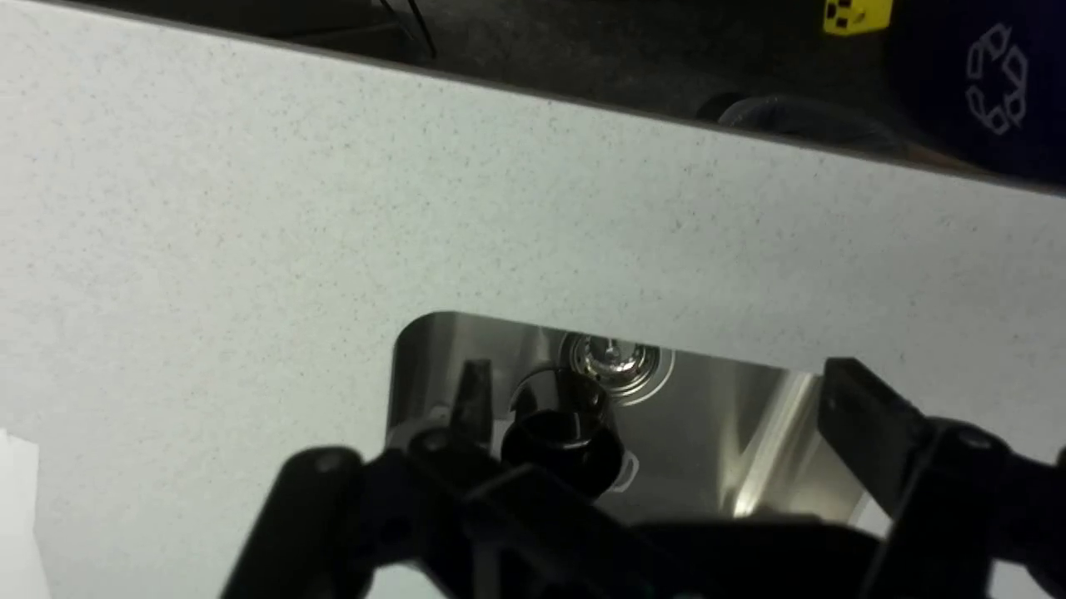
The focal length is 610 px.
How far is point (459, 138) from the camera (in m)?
0.371
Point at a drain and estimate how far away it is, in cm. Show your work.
Location: (630, 367)
Opposite edges: (560, 360), (664, 380)
Size in the image = √((664 − 560)² + (380 − 360)²) = 106 px
Physical size ≈ 10.8 cm
Depth = focal length × physical size / size in the image = 610 × 10.8 / 106 = 62.2 cm
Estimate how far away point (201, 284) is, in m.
0.422
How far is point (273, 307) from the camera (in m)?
0.427
